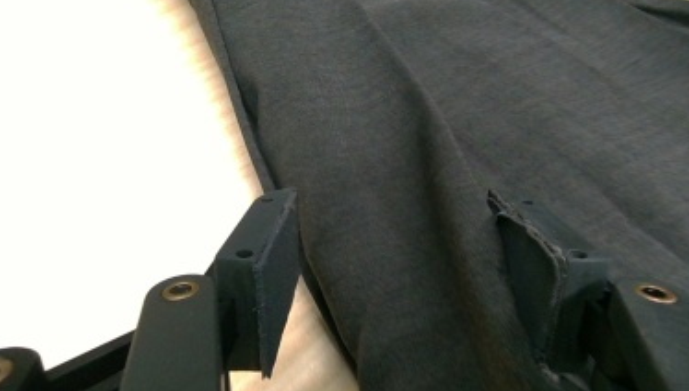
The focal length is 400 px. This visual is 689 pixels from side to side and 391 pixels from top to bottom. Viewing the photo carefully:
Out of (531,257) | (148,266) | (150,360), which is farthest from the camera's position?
(148,266)

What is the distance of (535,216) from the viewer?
0.084m

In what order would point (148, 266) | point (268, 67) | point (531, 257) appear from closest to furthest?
point (531, 257) < point (148, 266) < point (268, 67)

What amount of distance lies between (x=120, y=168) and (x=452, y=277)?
11.8 centimetres

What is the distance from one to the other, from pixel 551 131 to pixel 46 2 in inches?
8.74

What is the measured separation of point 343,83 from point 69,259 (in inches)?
4.26

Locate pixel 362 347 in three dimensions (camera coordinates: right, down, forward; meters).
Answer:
(0.004, 0.036, 0.094)

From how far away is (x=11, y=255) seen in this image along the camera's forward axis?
0.401 ft

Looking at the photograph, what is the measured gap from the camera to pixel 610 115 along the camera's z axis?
17.0 centimetres

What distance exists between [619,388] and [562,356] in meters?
0.012

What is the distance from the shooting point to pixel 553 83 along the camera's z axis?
6.90 inches

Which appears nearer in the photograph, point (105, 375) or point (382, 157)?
point (105, 375)

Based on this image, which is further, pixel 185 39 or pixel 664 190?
pixel 185 39

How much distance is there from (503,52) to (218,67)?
129 millimetres

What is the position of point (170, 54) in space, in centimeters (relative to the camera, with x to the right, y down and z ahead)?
(-7.4, -6.0, 17.4)

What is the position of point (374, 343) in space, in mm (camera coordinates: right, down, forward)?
(7, 35, 94)

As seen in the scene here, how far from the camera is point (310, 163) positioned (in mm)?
128

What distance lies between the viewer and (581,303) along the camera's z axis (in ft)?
0.225

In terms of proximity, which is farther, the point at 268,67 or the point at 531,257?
the point at 268,67

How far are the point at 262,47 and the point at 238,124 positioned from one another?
0.115ft

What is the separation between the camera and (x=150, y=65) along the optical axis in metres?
0.169

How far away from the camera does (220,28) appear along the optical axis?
0.178 m

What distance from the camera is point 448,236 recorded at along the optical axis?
10.2 cm
